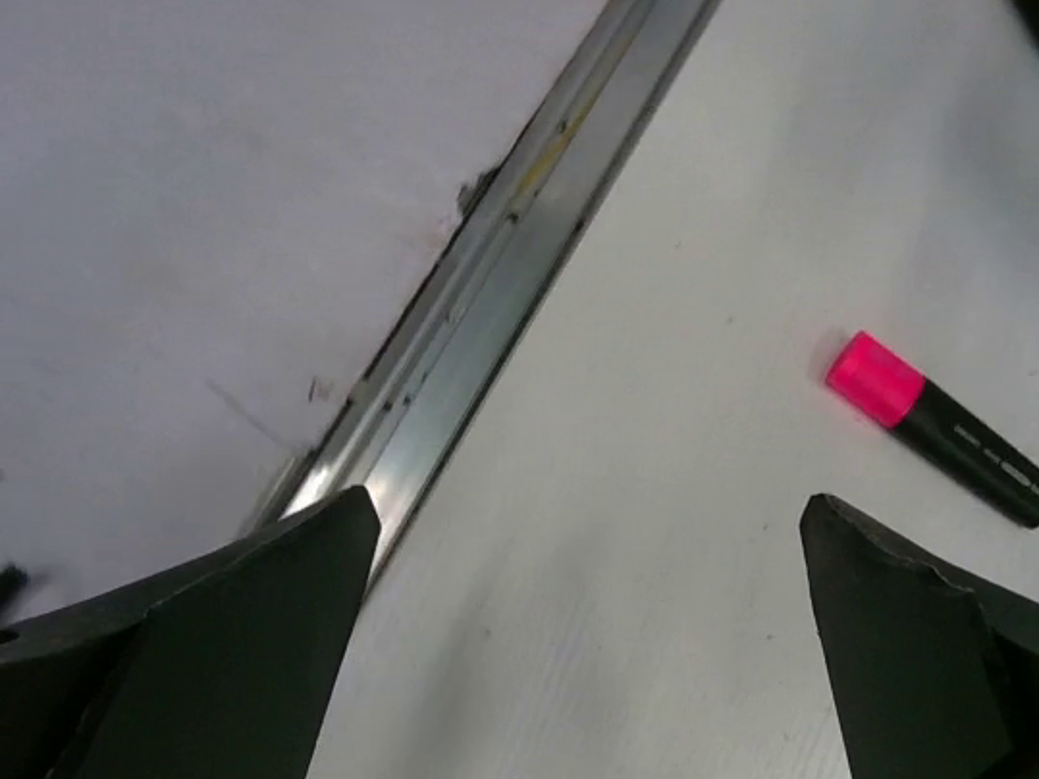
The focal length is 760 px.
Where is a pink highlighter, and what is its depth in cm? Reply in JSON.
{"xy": [868, 375], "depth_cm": 29.7}
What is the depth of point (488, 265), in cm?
30.4
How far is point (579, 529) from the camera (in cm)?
27.5
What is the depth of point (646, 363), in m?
0.297
